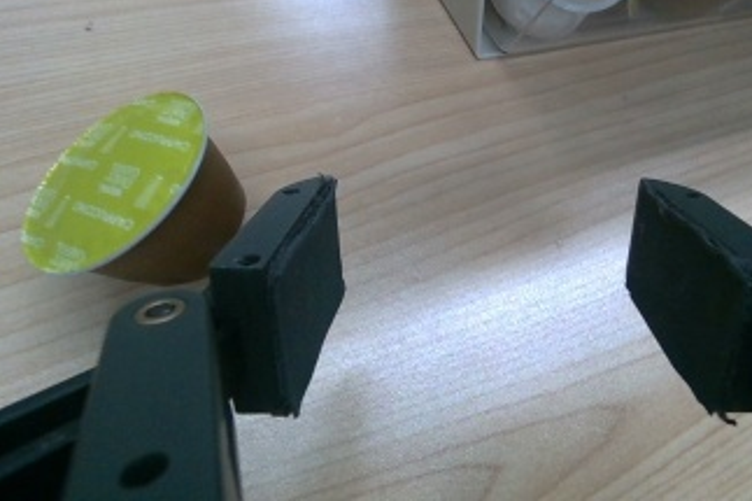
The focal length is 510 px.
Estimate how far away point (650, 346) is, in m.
0.152
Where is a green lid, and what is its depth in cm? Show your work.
Position in the image: (124, 192)
Opposite edges: (34, 265), (196, 104)
Size in pixels = sqrt((196 - 34)**2 + (265 - 104)**2) = 228 px
Actual size ~ 5.2 cm
Depth = focal length * actual size / size in pixels = 510 * 5.2 / 228 = 11.6 cm
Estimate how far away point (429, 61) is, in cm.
21.3
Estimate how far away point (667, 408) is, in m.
0.142
